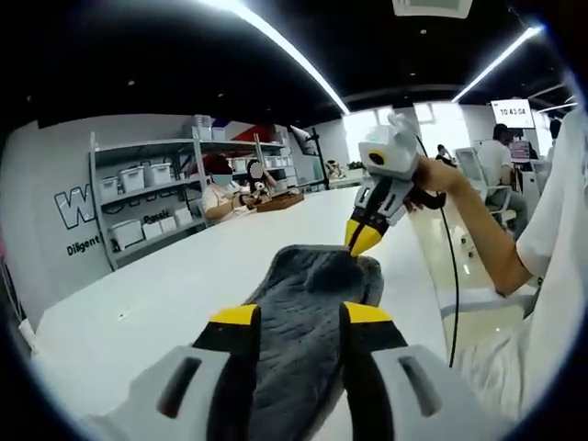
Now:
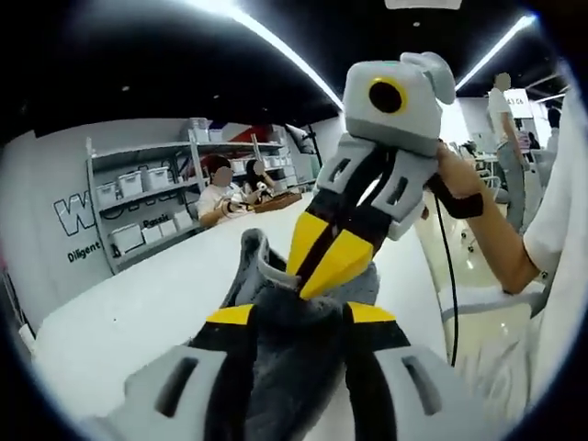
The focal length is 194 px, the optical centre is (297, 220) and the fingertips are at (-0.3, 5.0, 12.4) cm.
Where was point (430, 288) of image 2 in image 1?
[432, 286]
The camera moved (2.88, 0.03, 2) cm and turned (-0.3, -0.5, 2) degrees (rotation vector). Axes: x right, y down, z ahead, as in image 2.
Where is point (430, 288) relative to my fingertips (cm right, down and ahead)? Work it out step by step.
Match in image 1: (432, 286)
Lens distortion: too large to triangulate
Depth: about 21.6 cm
Right of the camera: about 18.9 cm
Down from the camera: about 9.7 cm
From the fingertips = (right, down, depth) - fingertips = (18.9, 9.7, 21.6) - (-0.3, 5.0, 12.4) = (19.2, 4.7, 9.2) cm
If I closed now, would that point be between the fingertips? no
